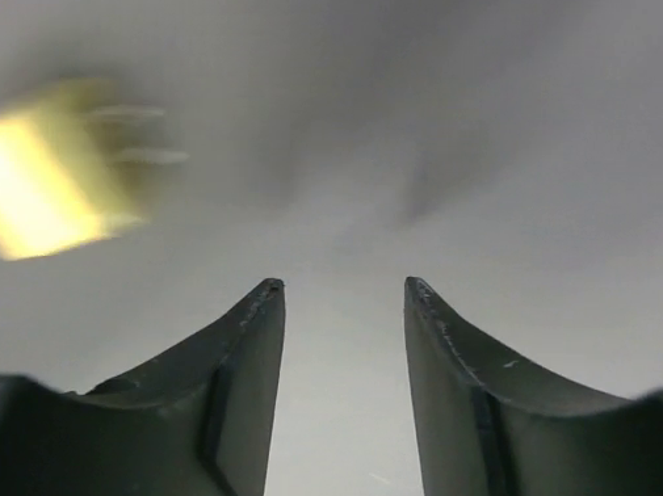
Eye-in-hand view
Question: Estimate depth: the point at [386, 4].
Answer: 0.136 m.

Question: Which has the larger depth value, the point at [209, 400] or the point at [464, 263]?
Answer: The point at [464, 263].

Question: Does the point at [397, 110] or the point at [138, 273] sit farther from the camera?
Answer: The point at [138, 273].

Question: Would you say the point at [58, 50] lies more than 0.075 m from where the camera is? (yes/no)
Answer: Yes.

